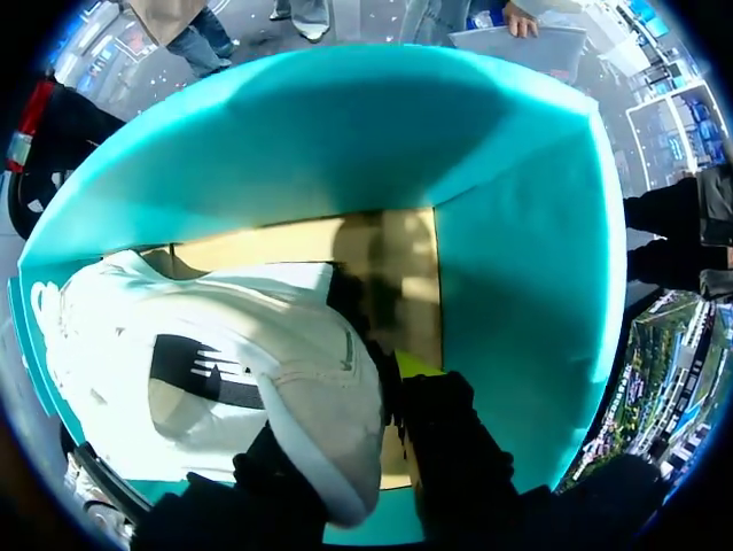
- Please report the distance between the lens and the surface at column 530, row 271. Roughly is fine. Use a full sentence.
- Seen from the camera, the surface at column 530, row 271 lies at a depth of 7 centimeters.
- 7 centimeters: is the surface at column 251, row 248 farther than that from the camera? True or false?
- true
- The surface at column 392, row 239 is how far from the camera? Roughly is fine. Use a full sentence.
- Relative to the camera, the surface at column 392, row 239 sits at a depth of 16 centimeters.
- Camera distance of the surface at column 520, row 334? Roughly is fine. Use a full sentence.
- The image puts the surface at column 520, row 334 at a depth of 8 centimeters.
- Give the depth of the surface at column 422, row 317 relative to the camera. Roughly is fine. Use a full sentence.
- The surface at column 422, row 317 sits 17 centimeters from the camera.
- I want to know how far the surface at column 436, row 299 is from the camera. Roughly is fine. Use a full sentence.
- The surface at column 436, row 299 sits 17 centimeters from the camera.
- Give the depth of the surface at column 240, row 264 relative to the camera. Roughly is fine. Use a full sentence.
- The distance between the camera and the surface at column 240, row 264 comes out to 16 centimeters.
